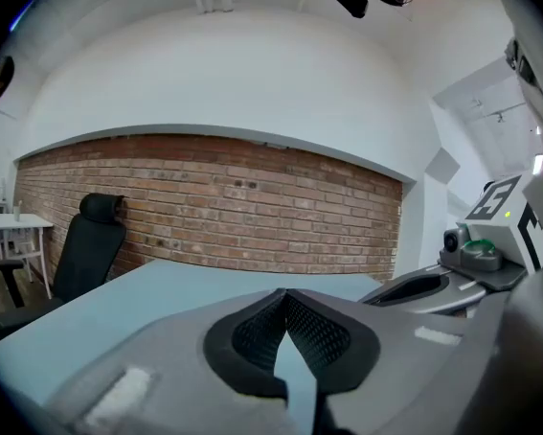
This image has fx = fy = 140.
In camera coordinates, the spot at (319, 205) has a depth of 751 mm.
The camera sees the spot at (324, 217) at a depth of 754 mm.
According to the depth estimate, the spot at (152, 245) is 645 mm from the camera.
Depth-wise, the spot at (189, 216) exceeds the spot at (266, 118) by 92 mm.
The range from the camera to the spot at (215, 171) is 688 mm.
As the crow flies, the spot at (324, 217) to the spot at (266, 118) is 576 mm.
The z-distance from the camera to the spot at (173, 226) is 662 mm.
